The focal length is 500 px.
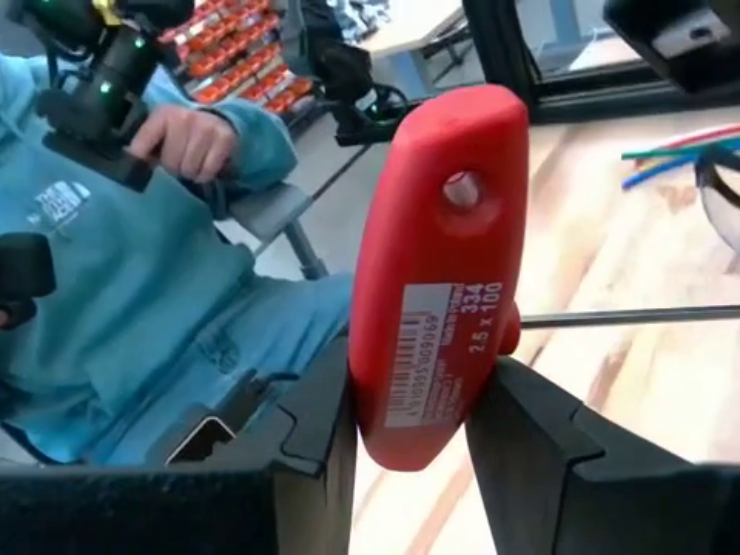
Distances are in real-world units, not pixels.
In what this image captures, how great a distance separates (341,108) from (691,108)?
1.347 feet

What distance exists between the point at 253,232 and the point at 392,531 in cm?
52.5

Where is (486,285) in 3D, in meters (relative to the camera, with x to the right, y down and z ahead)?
(0.017, 0.001, 0.073)

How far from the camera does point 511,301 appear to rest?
77 millimetres

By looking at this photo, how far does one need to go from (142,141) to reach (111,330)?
1.063 ft

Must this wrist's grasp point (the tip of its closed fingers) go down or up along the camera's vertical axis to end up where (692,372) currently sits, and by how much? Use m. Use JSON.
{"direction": "down", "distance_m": 0.028}

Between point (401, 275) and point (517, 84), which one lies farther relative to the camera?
point (517, 84)

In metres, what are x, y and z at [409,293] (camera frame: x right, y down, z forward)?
(0.006, 0.002, 0.073)

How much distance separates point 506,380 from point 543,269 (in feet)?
0.93

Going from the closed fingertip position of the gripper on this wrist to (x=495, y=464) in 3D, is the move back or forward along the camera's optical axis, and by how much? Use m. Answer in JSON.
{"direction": "back", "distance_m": 0.025}

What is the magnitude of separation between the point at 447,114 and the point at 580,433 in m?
0.04

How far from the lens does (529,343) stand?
30.3 cm

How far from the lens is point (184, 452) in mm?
294

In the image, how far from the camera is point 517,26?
0.47m

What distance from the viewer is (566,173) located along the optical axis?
423mm

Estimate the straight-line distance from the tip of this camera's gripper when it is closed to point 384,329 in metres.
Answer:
0.04

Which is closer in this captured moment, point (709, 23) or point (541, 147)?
point (709, 23)

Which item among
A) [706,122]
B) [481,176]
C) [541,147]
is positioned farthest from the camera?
[541,147]

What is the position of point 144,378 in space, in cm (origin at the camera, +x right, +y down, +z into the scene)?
(-29.0, 13.0, 63.8)

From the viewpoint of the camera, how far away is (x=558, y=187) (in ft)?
1.36

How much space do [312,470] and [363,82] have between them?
0.65 metres

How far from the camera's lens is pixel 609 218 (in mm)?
358

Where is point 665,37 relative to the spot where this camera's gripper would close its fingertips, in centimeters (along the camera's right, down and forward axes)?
(8.9, -10.0, 5.8)

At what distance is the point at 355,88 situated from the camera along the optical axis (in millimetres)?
652

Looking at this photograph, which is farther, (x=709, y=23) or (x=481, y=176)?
(x=709, y=23)

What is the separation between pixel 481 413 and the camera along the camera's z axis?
3.53 inches

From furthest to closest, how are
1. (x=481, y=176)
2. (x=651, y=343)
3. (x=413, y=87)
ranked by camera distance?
(x=413, y=87) → (x=651, y=343) → (x=481, y=176)
